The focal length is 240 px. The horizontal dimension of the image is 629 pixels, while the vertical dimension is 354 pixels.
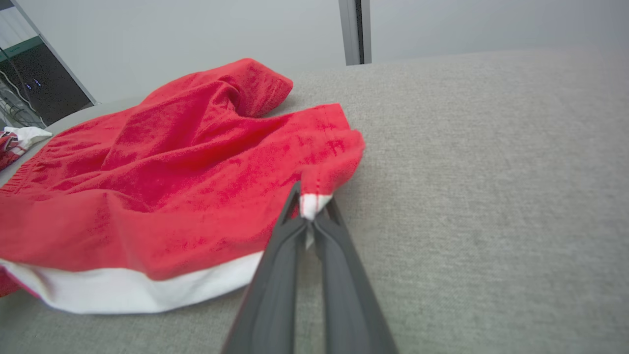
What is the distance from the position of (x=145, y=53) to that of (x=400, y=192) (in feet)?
2.866

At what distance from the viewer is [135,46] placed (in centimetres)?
69.2

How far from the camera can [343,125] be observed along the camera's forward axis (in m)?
0.170

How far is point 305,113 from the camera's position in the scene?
0.185 meters

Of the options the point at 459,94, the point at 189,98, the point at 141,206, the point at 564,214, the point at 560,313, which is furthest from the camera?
the point at 459,94

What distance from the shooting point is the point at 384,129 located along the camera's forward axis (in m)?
0.190

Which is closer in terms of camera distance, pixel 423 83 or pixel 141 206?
pixel 141 206

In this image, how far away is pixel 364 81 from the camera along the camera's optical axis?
10.40 inches

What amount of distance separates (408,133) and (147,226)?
178mm

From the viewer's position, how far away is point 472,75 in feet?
0.766

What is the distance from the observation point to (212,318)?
118 millimetres

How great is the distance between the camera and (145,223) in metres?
0.122

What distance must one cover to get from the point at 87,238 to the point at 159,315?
5.9 centimetres

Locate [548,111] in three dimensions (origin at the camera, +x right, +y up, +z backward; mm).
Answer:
(177, 48, -173)

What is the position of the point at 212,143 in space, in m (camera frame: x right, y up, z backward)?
(-0.073, 0.023, -0.174)

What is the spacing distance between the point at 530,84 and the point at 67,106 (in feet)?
7.747

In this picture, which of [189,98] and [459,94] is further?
[459,94]

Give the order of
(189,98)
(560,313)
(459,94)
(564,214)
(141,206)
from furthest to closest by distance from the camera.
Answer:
(459,94)
(189,98)
(141,206)
(564,214)
(560,313)

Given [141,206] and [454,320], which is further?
[141,206]

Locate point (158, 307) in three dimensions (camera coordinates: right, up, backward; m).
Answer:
(-0.081, -0.069, -0.122)

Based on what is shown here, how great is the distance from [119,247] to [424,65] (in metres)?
0.325

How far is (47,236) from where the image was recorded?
4.79 inches

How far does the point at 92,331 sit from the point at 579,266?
247 mm
